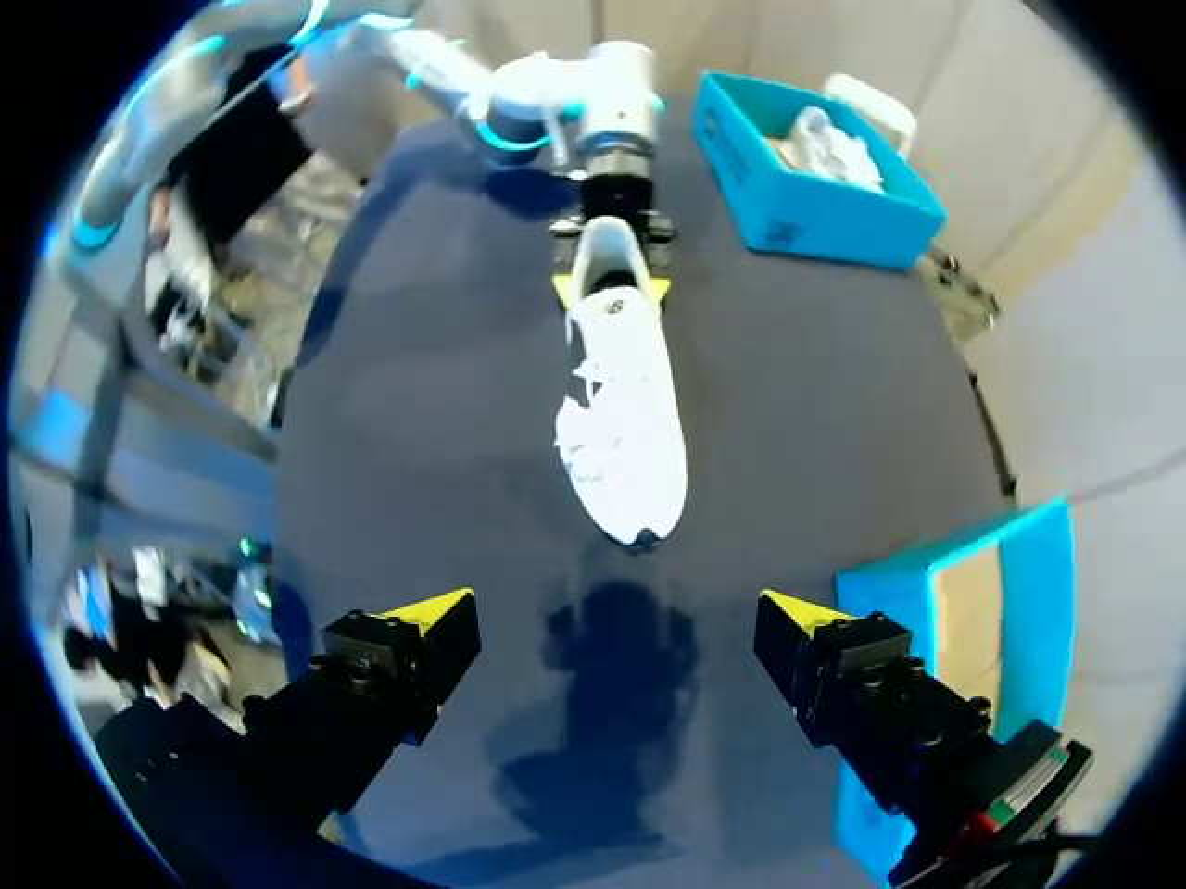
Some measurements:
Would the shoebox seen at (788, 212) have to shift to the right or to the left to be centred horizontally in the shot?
left

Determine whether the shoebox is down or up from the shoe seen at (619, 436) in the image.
up

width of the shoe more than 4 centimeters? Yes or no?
yes

